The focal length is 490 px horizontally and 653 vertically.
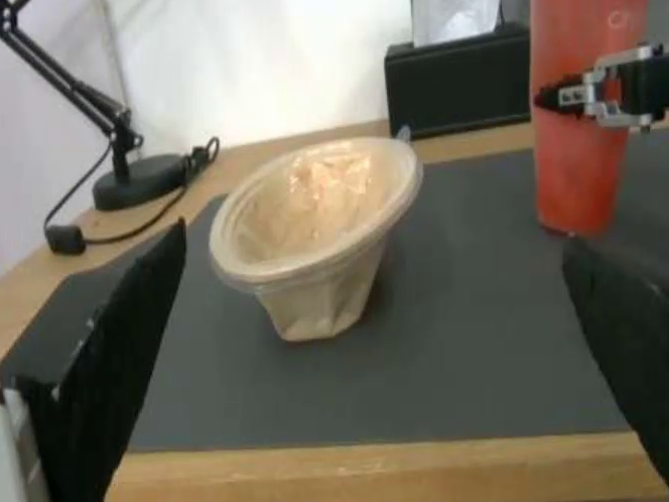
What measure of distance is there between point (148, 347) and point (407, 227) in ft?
1.253

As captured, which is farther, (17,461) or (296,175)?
(296,175)

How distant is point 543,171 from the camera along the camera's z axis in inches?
15.34

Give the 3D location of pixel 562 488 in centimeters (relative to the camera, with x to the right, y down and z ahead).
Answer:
(11.5, 9.0, 24.7)

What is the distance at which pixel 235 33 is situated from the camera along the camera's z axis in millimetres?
858

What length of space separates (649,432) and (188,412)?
0.276 meters

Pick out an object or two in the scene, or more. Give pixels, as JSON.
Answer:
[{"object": "bowl", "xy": [316, 234]}]

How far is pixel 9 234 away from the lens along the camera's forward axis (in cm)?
98.7

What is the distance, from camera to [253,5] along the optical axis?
840 mm

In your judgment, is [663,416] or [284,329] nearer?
[663,416]

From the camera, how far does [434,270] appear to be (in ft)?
1.299

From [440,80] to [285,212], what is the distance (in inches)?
13.65

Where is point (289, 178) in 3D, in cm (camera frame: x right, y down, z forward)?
(-4.1, -4.9, 44.3)

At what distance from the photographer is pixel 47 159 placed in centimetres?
93.2

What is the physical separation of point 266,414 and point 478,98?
1.655 ft

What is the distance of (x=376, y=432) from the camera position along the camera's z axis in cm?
27.5

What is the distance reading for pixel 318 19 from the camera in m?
0.833
